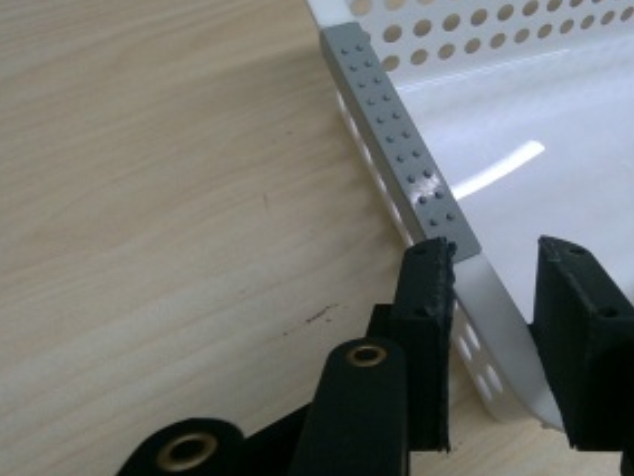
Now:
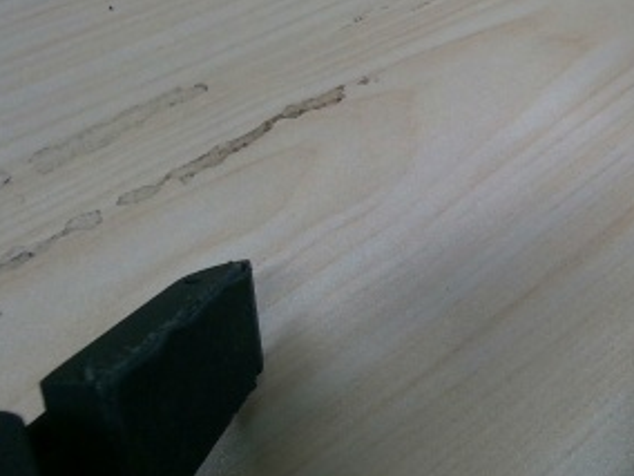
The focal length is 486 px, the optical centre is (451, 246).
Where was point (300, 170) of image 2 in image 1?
out of view
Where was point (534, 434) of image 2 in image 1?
out of view
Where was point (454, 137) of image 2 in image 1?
out of view
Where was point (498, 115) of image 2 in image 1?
out of view
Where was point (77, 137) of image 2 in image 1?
out of view
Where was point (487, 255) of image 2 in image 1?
out of view
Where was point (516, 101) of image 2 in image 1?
out of view
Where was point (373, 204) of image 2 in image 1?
out of view
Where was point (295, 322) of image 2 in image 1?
out of view
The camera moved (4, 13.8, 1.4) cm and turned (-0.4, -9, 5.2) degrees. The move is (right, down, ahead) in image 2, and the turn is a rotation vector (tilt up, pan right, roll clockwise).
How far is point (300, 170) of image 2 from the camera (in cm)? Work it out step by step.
Same point in image 1: out of view, so can't triangulate
Depth ~ 12.2 cm
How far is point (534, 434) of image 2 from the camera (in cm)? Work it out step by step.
Same point in image 1: out of view, so can't triangulate
Depth ~ 9.6 cm
